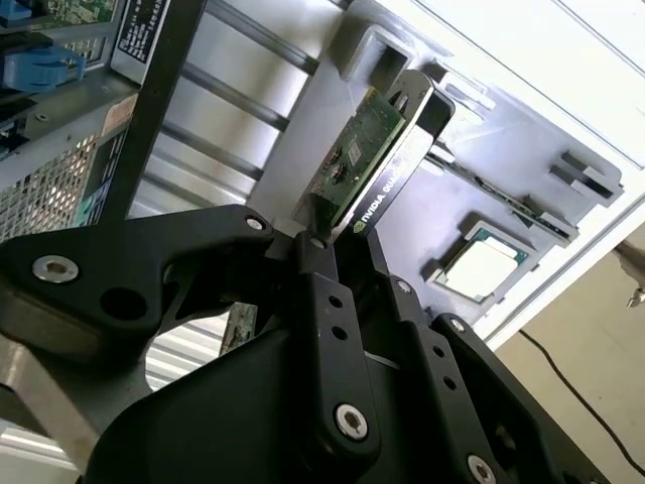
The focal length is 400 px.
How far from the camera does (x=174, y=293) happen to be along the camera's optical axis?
0.093 m

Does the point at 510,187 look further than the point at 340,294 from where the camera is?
Yes

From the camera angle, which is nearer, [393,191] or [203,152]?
[393,191]

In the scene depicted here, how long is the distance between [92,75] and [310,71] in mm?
117

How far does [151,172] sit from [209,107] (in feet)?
0.207

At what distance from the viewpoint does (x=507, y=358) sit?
62.18 inches

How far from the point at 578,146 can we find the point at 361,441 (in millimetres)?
271

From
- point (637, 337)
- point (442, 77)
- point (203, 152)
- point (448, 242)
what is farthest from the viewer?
point (637, 337)

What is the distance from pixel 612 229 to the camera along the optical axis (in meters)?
0.298

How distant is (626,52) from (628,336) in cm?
171.3

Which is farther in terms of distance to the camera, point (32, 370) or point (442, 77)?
point (442, 77)

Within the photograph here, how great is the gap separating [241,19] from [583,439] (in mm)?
2360

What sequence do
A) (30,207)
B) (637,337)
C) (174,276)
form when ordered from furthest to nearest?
(637,337) → (30,207) → (174,276)

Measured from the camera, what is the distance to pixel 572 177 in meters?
0.248

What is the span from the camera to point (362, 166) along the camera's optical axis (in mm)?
129

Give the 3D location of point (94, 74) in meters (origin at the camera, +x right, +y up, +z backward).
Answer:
(-0.115, 0.084, -0.199)

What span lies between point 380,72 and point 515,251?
16.0cm

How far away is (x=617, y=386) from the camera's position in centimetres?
168.0

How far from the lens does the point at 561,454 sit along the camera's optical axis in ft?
0.260

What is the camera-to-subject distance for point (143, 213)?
11.27 inches

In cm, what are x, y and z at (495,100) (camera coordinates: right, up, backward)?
(10.5, 8.5, -23.9)

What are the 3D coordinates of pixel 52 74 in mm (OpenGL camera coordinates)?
(-76, 47, -112)

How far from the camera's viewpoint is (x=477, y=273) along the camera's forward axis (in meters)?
0.293
